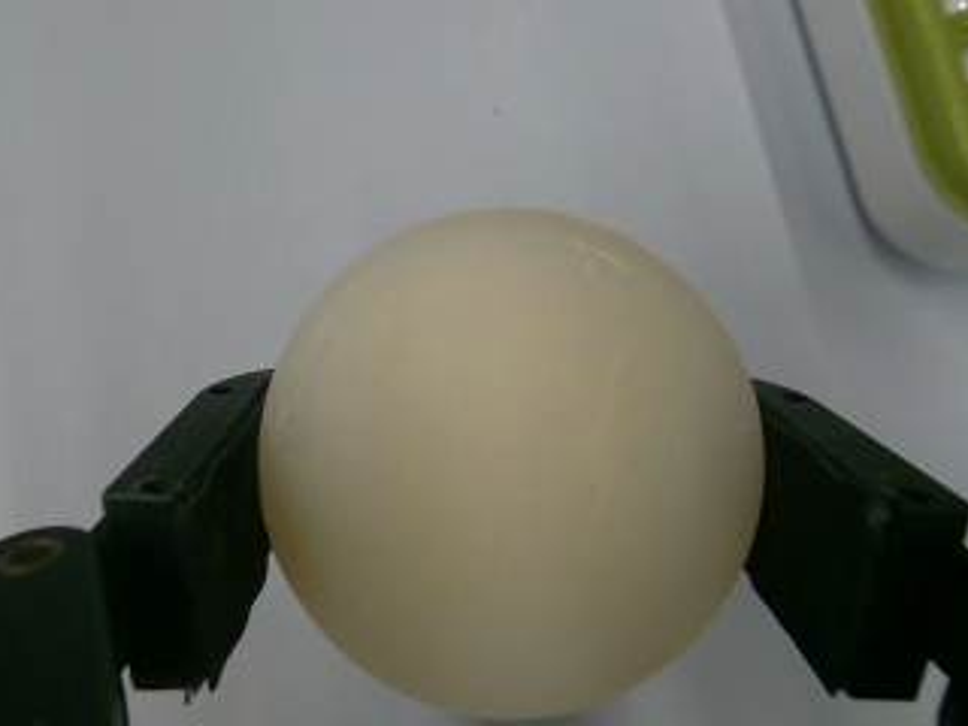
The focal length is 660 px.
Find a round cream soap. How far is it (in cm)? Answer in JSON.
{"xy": [509, 440], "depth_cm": 6.7}
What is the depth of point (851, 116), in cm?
14.5
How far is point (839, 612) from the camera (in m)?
0.07
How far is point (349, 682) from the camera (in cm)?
14.6
